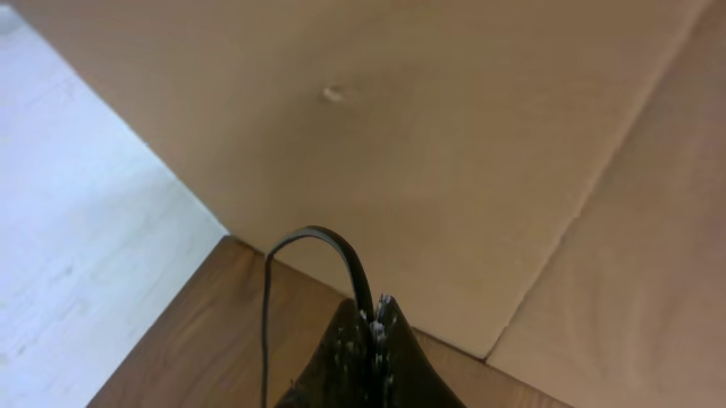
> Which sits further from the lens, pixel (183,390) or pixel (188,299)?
pixel (188,299)
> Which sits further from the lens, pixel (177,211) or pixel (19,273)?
pixel (177,211)
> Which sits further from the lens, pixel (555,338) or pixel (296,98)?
pixel (555,338)
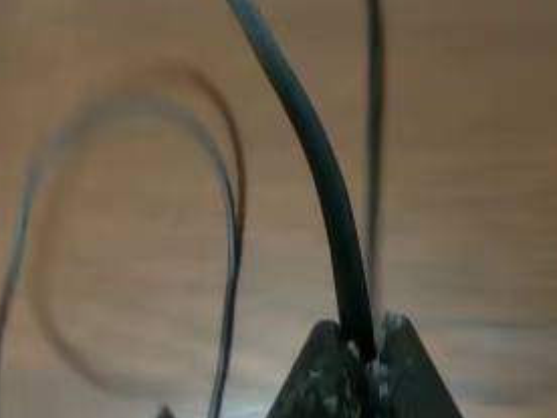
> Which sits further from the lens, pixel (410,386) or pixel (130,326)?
pixel (130,326)
